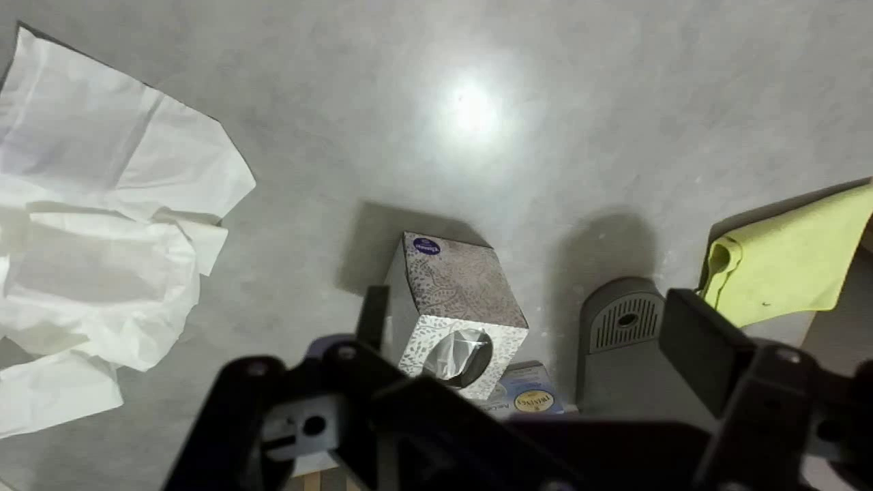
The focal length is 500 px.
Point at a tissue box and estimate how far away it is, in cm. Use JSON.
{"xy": [455, 329], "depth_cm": 46.0}
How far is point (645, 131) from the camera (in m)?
0.52
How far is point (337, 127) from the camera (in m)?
0.46
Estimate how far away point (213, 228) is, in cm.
48.8
